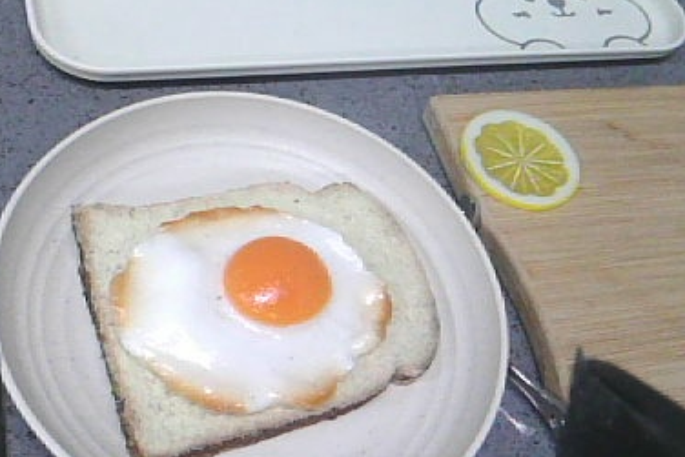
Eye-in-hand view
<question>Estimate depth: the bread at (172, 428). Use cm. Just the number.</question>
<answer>30.7</answer>
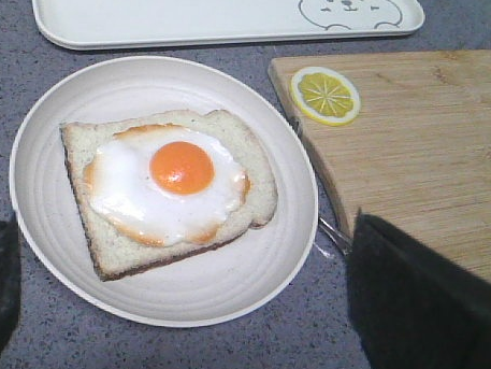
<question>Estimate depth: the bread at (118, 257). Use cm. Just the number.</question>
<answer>30.4</answer>
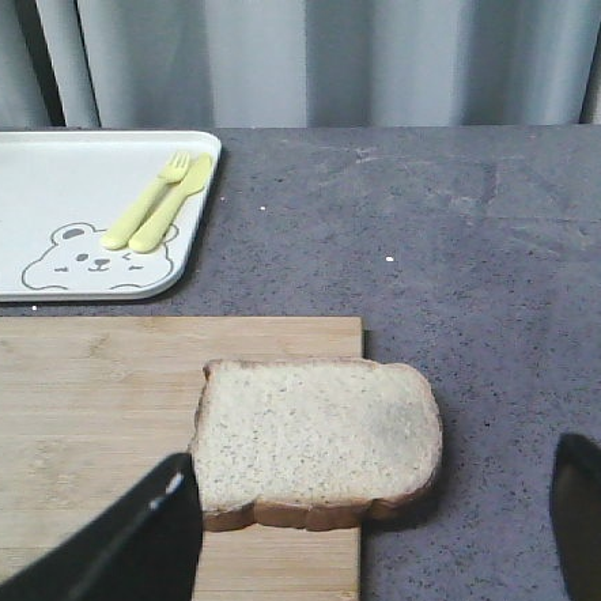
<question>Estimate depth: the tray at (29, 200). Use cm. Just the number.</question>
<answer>60.6</answer>
